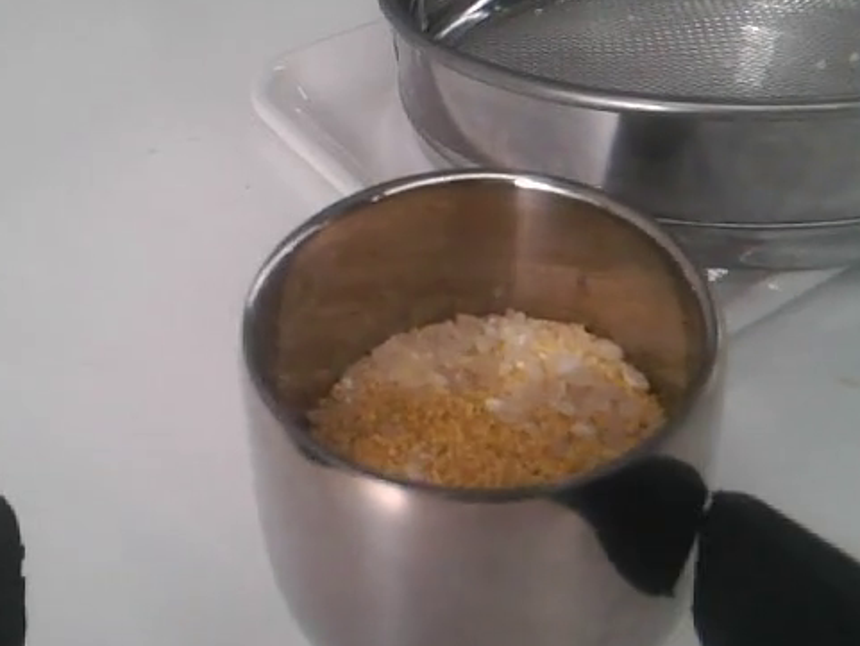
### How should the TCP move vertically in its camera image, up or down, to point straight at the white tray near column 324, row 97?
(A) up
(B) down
A

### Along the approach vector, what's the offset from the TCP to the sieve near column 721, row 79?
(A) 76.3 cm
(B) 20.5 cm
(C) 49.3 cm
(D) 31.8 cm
B

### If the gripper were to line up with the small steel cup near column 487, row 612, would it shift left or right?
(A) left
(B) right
B

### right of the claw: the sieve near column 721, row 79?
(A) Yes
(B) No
A

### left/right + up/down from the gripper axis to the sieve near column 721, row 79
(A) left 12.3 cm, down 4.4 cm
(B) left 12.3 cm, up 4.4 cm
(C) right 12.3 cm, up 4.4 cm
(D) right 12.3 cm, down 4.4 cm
C

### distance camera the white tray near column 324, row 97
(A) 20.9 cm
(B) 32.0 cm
B

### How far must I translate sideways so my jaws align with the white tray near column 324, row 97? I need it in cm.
Left 1.0 cm.

